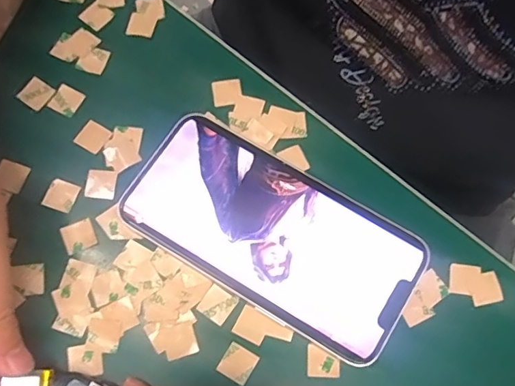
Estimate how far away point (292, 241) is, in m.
0.241
